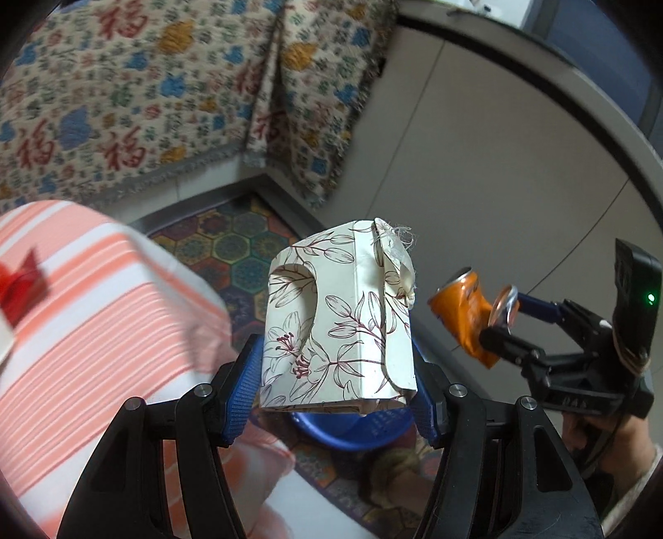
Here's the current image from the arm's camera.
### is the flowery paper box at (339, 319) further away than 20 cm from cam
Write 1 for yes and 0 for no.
0

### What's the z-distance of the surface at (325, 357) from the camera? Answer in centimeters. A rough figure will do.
Roughly 9 cm

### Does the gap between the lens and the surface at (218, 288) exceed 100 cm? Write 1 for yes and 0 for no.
0

